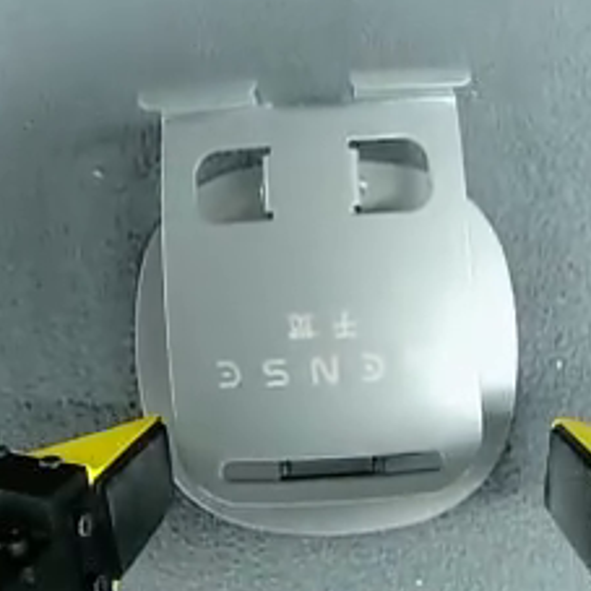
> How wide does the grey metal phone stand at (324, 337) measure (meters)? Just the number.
0.083
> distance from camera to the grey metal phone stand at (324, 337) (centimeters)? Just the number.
9.8
